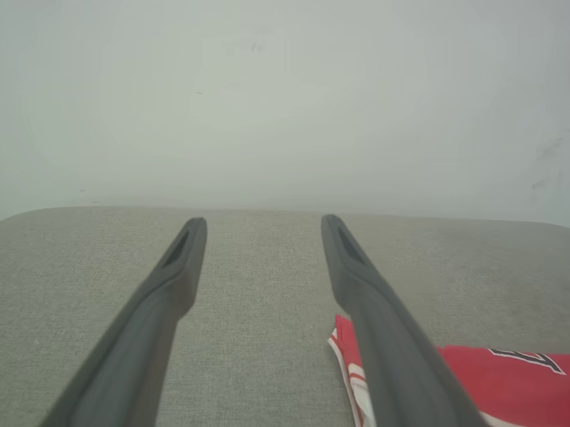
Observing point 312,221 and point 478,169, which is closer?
point 312,221

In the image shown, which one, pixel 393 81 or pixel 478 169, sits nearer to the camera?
pixel 393 81

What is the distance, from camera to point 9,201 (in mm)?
652

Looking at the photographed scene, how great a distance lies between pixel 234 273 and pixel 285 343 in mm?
109

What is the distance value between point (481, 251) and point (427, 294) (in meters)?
0.169

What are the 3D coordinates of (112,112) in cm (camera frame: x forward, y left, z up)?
(56.5, 34.9, 20.5)

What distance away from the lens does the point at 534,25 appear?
1.823 feet

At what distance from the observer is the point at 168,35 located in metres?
0.507

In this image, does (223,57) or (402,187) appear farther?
(402,187)

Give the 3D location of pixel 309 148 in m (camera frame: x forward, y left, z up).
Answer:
(0.637, -0.052, 0.144)

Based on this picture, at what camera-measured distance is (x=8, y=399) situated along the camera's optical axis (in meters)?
0.207

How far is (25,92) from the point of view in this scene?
53.0 centimetres

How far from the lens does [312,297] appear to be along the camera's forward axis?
12.93 inches

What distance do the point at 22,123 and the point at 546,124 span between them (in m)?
1.155

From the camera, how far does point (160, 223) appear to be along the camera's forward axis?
0.443 meters

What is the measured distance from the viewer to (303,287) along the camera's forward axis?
1.116 ft

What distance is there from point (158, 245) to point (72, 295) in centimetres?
11.3

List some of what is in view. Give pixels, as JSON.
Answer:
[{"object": "garment", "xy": [551, 385]}]
